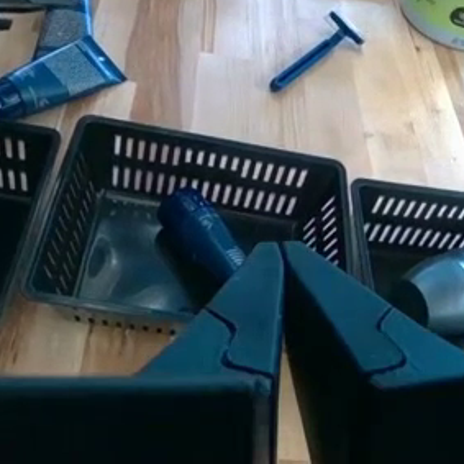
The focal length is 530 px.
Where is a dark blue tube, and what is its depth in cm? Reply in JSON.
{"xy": [199, 236], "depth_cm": 28.6}
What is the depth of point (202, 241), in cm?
28.5
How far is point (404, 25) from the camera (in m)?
0.515
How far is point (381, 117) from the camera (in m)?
0.425
